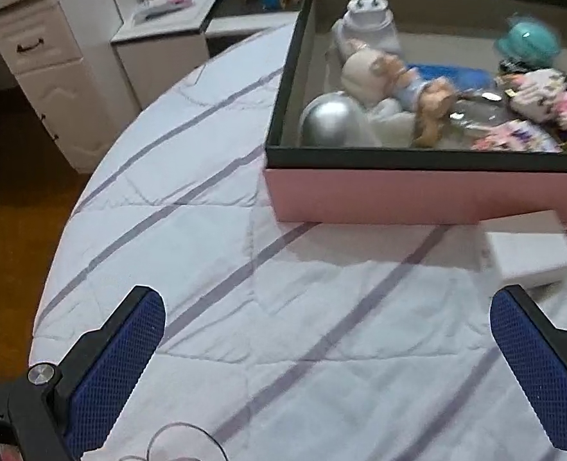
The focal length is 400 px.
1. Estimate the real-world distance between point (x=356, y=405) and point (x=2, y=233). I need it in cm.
154.9 cm
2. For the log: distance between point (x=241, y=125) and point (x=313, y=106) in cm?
7.8 cm
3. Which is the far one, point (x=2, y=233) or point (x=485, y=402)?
Point (x=2, y=233)
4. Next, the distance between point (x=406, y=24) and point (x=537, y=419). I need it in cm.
34.1 cm
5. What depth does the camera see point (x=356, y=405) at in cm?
17.0 cm
